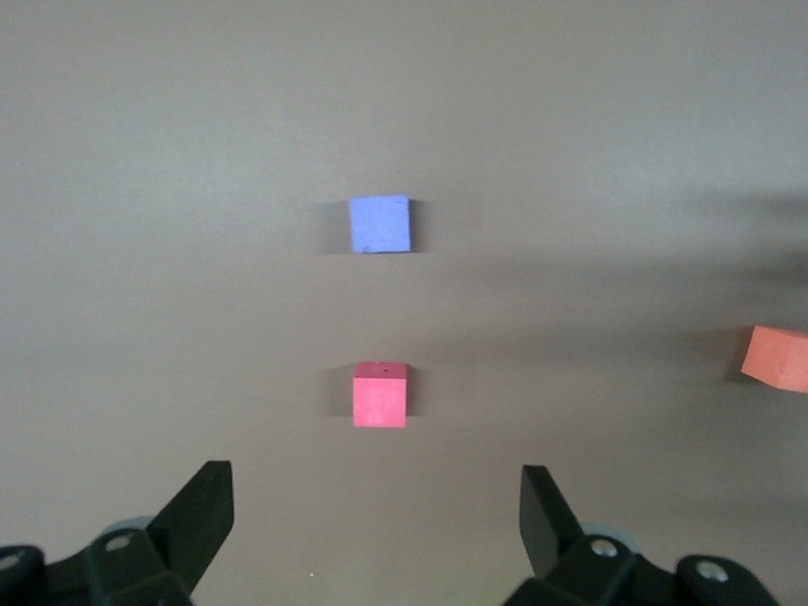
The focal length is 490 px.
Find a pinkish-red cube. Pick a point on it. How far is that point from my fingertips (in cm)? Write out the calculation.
Where the fingertips would meet: at (377, 493), depth: about 16.4 cm
Pinkish-red cube: at (380, 395), depth: about 55.5 cm
Forward = object depth - fingertip depth = 55.5 - 16.4 = 39.1 cm
Right of the fingertips: about -2.1 cm
Down from the fingertips: about 3.7 cm
Straight-line distance = sqrt(forward^2 + right^2 + down^2) = sqrt(39.1^2 + (-2.1)^2 + 3.7^2) = 39.3 cm
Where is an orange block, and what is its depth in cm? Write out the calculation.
Position in the image: (773, 357)
Edges: (773, 386), (781, 330)
Size in pixels = sqrt((781 - 773)^2 + (386 - 330)^2) = 57 px
Physical size: about 6.7 cm
Distance from the camera = focal length * physical size / size in pixels = 490 * 6.7 / 57 = 57.6 cm
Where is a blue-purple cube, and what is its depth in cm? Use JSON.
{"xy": [380, 226], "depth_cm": 52.2}
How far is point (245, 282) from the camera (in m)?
0.588
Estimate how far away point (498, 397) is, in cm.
62.0
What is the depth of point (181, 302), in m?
0.591
